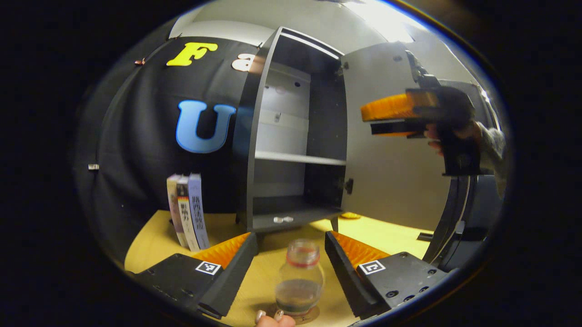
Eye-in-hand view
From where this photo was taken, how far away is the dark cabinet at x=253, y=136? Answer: Somewhere near 32.1 cm.
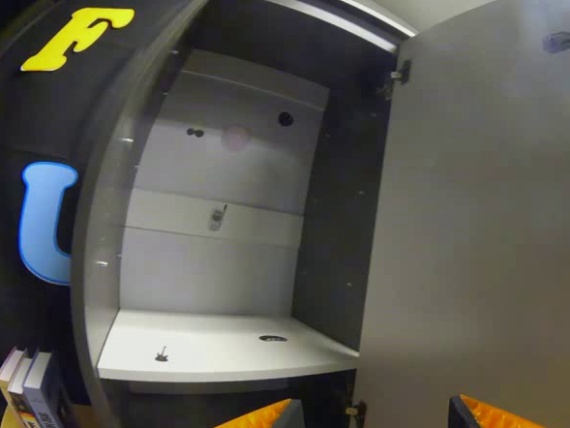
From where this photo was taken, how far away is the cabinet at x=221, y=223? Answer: Somewhere near 61.9 cm.
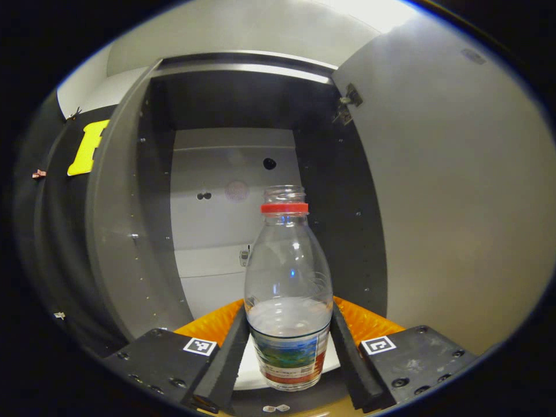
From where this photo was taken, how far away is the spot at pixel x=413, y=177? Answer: Somewhere near 18.3 cm.
